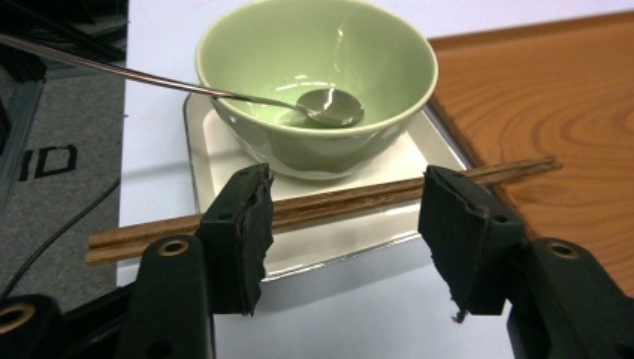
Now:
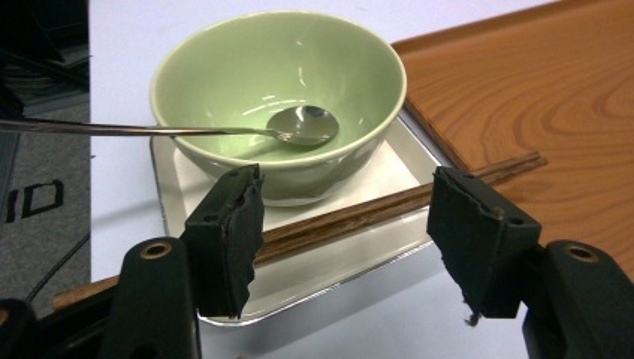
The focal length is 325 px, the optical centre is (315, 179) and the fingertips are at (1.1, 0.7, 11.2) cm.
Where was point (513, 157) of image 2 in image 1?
[529, 159]
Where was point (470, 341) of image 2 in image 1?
[457, 338]
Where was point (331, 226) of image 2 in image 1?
[350, 201]
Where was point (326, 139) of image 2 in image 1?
[350, 122]
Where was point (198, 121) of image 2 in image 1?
[235, 89]
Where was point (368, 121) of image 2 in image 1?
[392, 109]
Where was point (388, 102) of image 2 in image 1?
[414, 93]
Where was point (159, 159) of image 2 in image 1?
[190, 124]
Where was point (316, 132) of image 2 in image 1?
[341, 114]
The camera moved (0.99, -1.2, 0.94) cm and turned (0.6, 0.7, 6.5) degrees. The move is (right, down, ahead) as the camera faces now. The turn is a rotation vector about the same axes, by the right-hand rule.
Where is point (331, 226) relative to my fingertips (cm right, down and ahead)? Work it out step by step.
Match in image 1: (350, 201)
Lens distortion: small
With the camera's turn undone = (350, 201) rotated by (-0.6, -0.7, -6.5) degrees = (348, 201)
Shift in y = 201 - 226 = -25 px
Pixels from centre = 201 - 179 = 22 px
Depth = (focal length * move down - pixels from centre * move ahead) / shift = (325 * (-1.2) - 22 * 0.94) / (-25) = (-390 - 20.68) / (-25) = -410.68 / (-25) = 16.4 cm
Right of the camera = (x - centre x) * depth / focal length = (331 - 315) * 16.4 / 325 = 0.8 cm
Down from the camera = (y - centre y) * depth / focal length = (226 - 179) * 16.4 / 325 = 2.4 cm
From the fingertips = (right, down, depth) - fingertips = (0.8, 2.4, 16.4) - (1.1, 0.7, 11.2) = (-0.3, 1.7, 5.2) cm
Between the fingers? no
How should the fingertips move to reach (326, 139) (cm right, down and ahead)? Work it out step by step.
Match in image 1: (350, 122)
Lens distortion: small
With the camera's turn undone = (350, 122) rotated by (-0.6, -0.7, -6.5) degrees = (339, 122)
Shift in y = 122 - 139 = -17 px
Pixels from centre = 122 - 179 = -57 px
Depth = (focal length * move down - pixels from centre * move ahead) / shift = (325 * (-1.2) - (-57) * 0.94) / (-17) = (-390 - (-53.58)) / (-17) = -336.42 / (-17) = 19.8 cm
Right of the camera = (x - centre x) * depth / focal length = (326 - 315) * 19.8 / 325 = 0.7 cm
Down from the camera = (y - centre y) * depth / focal length = (139 - 179) * 19.8 / 325 = -2.4 cm
From the fingertips = (right, down, depth) - fingertips = (0.7, -2.4, 19.8) - (1.1, 0.7, 11.2) = (-0.4, -3.1, 8.6) cm
Between the fingers? no
